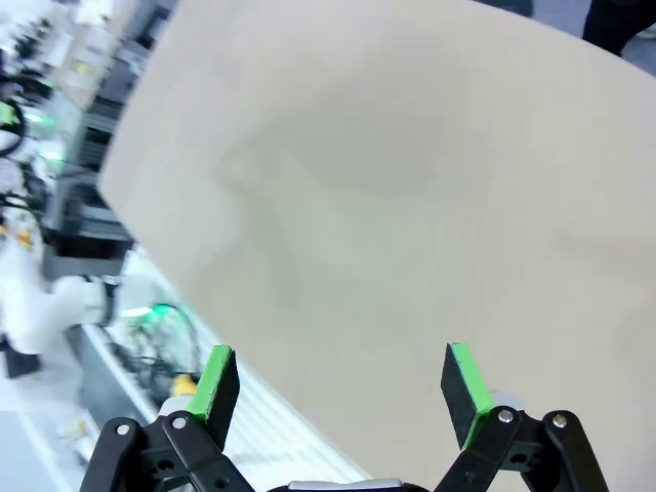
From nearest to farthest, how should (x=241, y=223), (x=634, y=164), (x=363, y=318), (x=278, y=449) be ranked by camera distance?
(x=634, y=164), (x=363, y=318), (x=241, y=223), (x=278, y=449)

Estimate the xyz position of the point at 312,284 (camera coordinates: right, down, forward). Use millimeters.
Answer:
(-22, 42, 473)

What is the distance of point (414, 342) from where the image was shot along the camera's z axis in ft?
1.318

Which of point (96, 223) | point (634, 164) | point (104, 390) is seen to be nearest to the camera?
point (634, 164)

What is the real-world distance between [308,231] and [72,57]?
1884mm

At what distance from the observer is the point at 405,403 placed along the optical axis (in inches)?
15.77

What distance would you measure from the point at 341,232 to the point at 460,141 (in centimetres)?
17.9

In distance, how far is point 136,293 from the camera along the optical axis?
0.816 m

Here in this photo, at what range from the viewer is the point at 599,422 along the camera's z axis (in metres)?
0.286

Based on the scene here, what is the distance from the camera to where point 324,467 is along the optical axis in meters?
0.600

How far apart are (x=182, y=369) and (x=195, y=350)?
78 mm

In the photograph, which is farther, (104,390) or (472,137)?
(104,390)

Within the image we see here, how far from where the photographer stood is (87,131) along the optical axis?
146.2 cm

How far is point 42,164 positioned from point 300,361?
5.519 ft

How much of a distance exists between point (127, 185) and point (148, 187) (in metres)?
0.097

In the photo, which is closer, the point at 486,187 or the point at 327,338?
the point at 486,187

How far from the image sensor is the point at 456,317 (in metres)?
0.380

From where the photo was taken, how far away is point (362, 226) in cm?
44.3

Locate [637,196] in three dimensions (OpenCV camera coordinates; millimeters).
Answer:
(317, -57, 286)

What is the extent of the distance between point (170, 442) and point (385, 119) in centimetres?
42.4

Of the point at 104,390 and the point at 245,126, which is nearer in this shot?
the point at 245,126

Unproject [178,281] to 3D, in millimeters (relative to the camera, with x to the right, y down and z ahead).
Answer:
(-264, 52, 615)

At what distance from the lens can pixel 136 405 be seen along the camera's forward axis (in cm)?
82.8
